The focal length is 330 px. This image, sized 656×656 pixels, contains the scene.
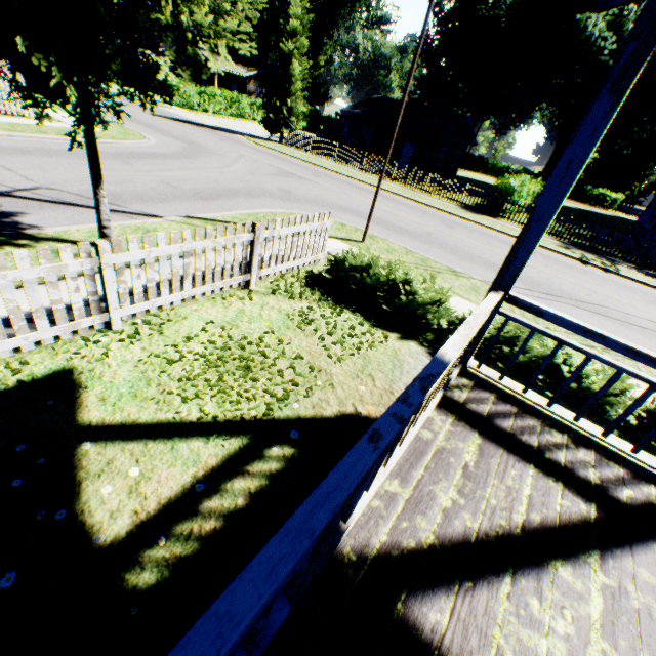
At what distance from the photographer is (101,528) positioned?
8.82ft

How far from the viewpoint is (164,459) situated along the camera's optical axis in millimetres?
3270

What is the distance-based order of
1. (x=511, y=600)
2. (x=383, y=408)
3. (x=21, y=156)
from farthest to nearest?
(x=21, y=156) → (x=383, y=408) → (x=511, y=600)

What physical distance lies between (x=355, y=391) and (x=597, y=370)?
3945 millimetres

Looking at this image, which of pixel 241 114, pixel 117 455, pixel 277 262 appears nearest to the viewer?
pixel 117 455

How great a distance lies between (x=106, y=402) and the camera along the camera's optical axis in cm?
366

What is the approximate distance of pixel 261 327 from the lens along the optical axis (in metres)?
5.46

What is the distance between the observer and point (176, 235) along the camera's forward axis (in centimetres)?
473

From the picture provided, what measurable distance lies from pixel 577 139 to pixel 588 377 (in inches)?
156

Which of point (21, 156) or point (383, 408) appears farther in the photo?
point (21, 156)

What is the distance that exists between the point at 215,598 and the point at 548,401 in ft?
11.7

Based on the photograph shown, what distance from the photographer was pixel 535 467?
293 centimetres

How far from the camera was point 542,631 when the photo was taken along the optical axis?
191 cm

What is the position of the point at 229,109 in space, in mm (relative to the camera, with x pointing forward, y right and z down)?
(37594, -11337, -25082)

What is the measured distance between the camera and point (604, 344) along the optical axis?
3.01 metres

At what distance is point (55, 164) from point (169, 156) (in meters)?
5.17

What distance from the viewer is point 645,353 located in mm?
2852

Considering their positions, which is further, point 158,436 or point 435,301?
point 435,301

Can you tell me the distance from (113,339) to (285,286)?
3284mm

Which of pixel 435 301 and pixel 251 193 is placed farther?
pixel 251 193

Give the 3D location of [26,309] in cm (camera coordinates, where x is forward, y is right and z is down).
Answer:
(446, -410, -26)

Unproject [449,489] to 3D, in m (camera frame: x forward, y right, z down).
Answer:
(2.55, 0.95, 1.26)

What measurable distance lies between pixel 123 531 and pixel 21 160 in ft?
39.8
